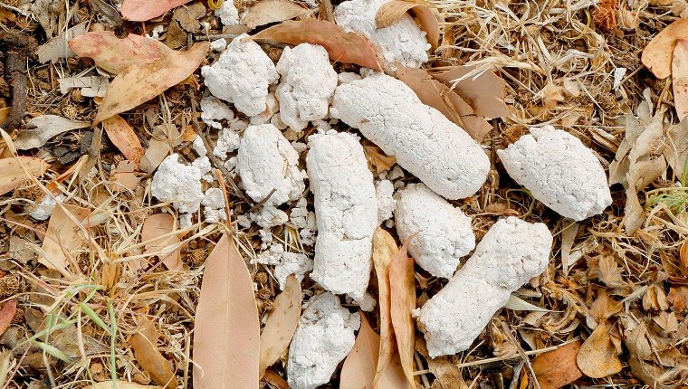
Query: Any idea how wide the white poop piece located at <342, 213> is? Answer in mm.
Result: That'd be about 25 millimetres.
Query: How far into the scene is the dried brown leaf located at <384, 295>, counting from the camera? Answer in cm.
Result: The dried brown leaf located at <384, 295> sits about 40.1 centimetres away.
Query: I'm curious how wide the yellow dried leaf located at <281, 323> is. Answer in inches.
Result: I'd put it at 0.5 inches.
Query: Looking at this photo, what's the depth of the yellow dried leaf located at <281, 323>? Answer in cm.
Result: The yellow dried leaf located at <281, 323> sits about 40.5 centimetres away.
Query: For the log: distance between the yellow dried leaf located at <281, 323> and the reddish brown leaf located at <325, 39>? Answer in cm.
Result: Close to 12.3 centimetres.
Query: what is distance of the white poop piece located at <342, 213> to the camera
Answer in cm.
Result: 39.6 centimetres.
